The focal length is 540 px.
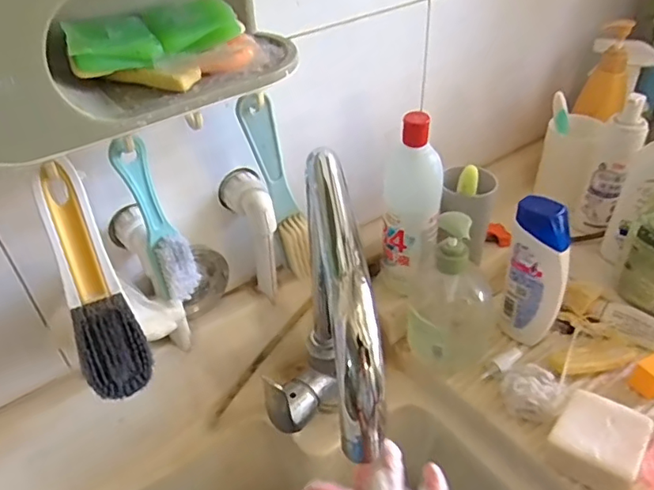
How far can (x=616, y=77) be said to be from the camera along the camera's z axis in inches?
26.98

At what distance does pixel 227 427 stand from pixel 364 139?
1.114 ft

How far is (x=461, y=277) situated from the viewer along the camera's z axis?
532mm

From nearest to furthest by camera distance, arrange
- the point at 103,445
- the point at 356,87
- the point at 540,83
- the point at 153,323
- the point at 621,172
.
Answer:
the point at 153,323
the point at 103,445
the point at 356,87
the point at 621,172
the point at 540,83

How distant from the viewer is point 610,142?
24.14 inches

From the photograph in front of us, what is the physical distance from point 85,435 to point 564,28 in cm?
76.3

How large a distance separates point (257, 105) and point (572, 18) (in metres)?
0.521

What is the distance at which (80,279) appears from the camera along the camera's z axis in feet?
1.299

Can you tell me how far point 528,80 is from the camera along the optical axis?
76.5 cm

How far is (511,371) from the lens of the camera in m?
0.527

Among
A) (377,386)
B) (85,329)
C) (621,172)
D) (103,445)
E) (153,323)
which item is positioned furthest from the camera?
(621,172)

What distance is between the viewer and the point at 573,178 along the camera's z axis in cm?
67.8

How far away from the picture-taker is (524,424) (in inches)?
19.86

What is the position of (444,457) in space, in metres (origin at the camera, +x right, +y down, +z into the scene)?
(0.126, 0.230, 0.581)

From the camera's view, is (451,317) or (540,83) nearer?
(451,317)

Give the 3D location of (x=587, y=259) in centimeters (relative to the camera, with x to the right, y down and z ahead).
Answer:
(32.9, 1.9, 68.1)

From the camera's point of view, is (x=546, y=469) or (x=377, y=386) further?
(x=546, y=469)

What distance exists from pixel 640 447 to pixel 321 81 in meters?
0.443

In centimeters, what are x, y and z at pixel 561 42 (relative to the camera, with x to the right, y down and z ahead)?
(32.5, -28.2, 74.7)

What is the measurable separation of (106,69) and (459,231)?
0.309 m

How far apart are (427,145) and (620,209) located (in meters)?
0.274

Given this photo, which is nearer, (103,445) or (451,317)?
(103,445)

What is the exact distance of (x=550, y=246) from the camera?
50.6cm
